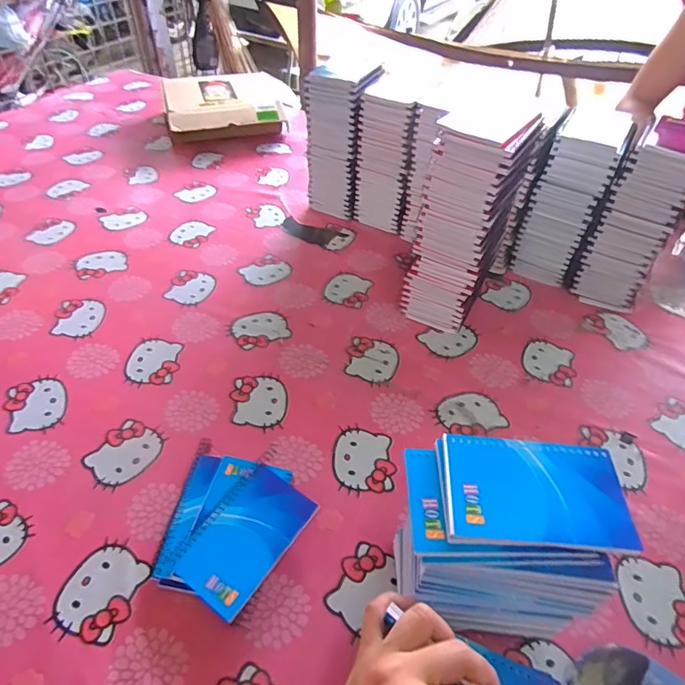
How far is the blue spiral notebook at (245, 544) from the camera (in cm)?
46.7
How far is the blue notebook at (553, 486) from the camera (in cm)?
35.5
